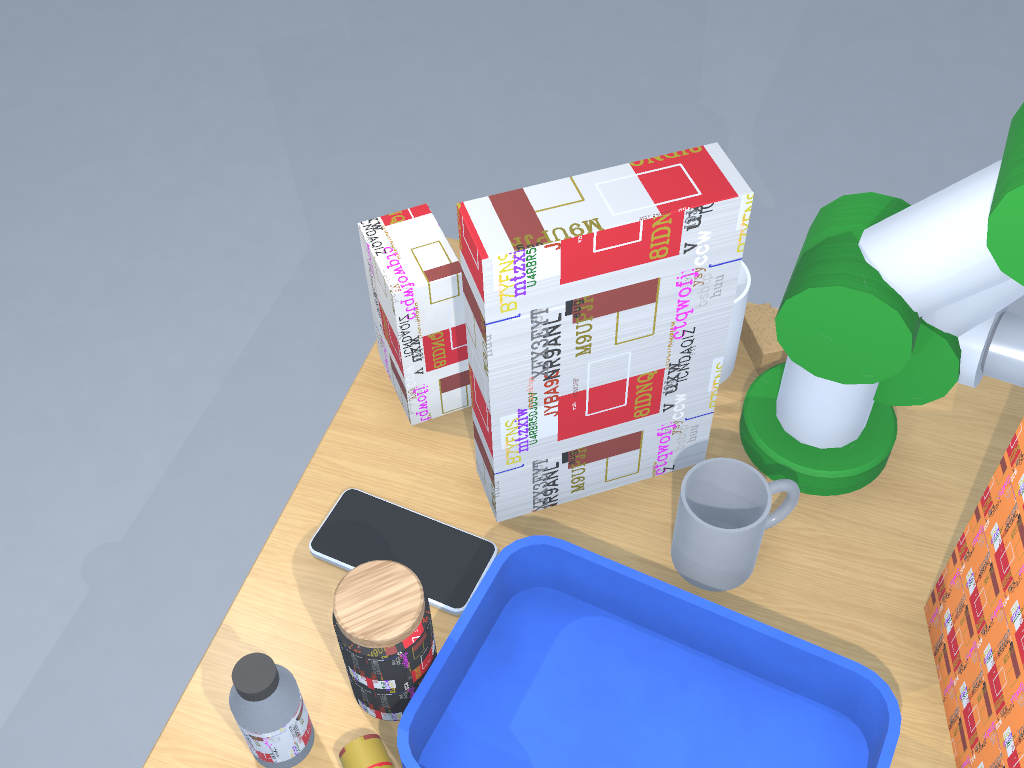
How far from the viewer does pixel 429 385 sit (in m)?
1.017

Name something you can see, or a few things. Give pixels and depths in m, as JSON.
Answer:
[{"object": "bottle", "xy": [270, 712], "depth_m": 0.782}, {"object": "jar", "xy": [384, 635], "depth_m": 0.767}]

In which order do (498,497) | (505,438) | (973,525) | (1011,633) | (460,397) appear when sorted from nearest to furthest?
(1011,633) < (973,525) < (505,438) < (498,497) < (460,397)

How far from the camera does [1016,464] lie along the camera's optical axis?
737 mm

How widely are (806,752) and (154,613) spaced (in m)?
1.100

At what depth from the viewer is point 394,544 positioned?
0.958m

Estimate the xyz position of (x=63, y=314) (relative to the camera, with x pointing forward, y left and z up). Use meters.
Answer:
(2.047, 0.807, 0.125)

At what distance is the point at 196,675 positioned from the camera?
0.895m

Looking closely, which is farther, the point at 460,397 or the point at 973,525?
the point at 460,397

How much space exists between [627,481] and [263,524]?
904 millimetres

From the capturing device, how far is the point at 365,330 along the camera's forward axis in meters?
2.007

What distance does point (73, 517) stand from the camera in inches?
69.53

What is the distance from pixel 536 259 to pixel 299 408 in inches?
47.44

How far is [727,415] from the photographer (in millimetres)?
1050

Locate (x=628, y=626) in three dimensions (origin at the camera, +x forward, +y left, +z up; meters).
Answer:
(0.911, -0.093, -0.194)

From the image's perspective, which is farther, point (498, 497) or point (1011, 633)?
point (498, 497)

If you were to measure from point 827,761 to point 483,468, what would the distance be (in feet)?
1.166

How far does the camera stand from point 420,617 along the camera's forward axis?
2.573ft
